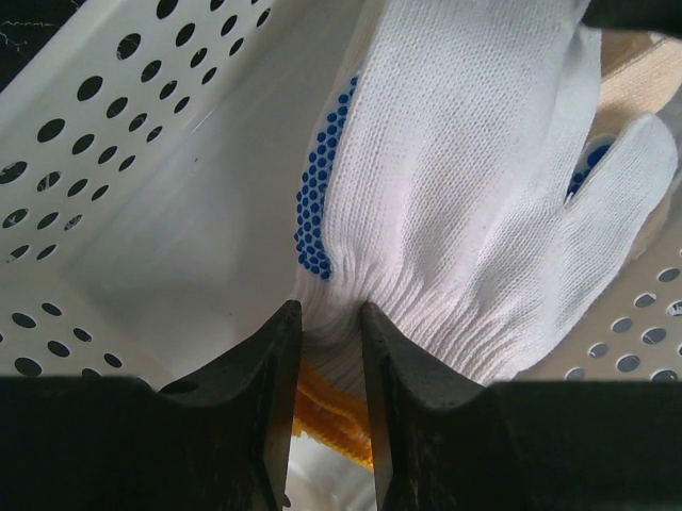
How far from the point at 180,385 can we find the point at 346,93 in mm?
91

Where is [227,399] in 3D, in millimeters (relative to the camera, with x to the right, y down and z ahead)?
(-16, 21, 61)

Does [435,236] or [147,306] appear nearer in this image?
[435,236]

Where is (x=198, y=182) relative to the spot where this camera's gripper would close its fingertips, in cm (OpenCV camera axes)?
(-5.6, -5.1, 2.6)

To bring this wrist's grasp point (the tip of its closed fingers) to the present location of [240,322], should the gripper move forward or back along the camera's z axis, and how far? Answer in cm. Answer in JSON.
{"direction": "forward", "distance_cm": 3.2}

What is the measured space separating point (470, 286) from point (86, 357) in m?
0.139

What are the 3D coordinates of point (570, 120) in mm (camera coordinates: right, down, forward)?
(82, -48, 142)

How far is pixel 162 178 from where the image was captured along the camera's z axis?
0.173 meters

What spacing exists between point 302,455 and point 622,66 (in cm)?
20.6

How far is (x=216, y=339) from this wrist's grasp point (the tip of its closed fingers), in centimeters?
6.1

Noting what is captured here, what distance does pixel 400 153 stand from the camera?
4.76 inches

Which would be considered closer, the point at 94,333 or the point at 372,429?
the point at 372,429

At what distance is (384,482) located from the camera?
0.084 meters

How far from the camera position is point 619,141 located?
0.155m

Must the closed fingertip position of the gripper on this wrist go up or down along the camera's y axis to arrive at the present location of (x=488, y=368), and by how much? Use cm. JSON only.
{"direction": "down", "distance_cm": 1.8}

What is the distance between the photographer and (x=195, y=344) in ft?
0.592

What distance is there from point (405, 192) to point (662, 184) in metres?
0.115

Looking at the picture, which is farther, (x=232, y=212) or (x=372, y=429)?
(x=232, y=212)

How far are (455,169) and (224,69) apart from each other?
0.098 meters

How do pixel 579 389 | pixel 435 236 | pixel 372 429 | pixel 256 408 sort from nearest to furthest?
pixel 579 389 < pixel 256 408 < pixel 372 429 < pixel 435 236

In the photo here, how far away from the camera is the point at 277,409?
0.303 ft

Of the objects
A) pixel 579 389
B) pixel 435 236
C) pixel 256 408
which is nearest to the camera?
pixel 579 389

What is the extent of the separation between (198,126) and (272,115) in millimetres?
31

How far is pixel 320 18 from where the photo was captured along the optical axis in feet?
0.573

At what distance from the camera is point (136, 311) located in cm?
17.7

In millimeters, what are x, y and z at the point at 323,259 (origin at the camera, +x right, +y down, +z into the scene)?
(-3, 0, 137)

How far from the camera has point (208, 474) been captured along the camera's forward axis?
0.055m
